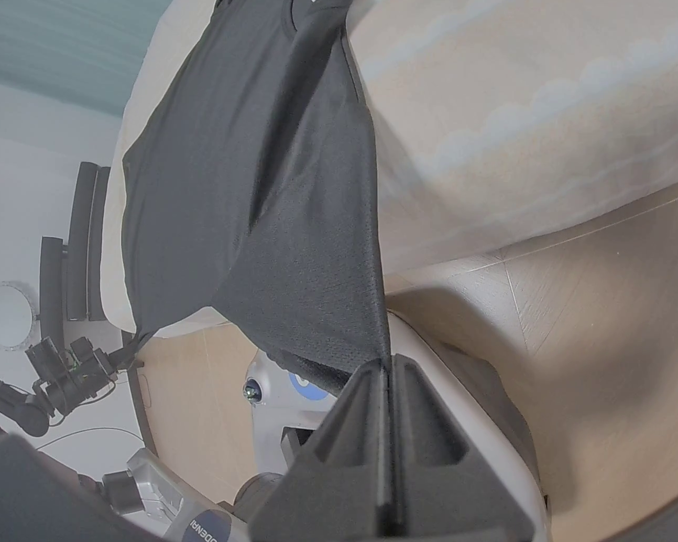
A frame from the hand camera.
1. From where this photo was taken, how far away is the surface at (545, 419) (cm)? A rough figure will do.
41cm
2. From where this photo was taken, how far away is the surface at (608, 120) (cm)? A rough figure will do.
8cm
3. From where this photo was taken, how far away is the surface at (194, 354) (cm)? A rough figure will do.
128cm
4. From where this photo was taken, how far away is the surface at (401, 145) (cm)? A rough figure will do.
14cm
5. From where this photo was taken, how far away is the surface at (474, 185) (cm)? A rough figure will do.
13cm
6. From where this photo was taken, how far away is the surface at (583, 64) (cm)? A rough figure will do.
7cm
